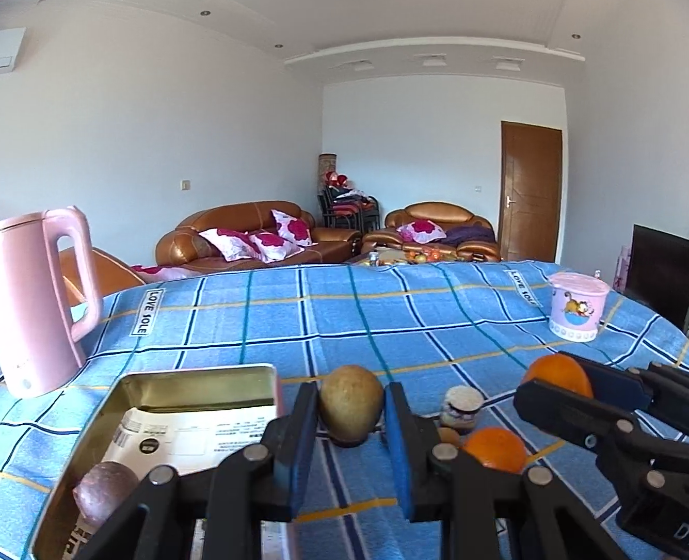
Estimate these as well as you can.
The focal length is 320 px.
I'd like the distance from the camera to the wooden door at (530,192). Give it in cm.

363.7 cm

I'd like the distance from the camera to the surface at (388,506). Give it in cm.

16.1 cm

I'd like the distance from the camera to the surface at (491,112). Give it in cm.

354.2 cm

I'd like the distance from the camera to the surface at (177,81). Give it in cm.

214.2 cm

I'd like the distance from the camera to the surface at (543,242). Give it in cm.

371.6 cm

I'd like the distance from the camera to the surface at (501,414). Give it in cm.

24.2 cm

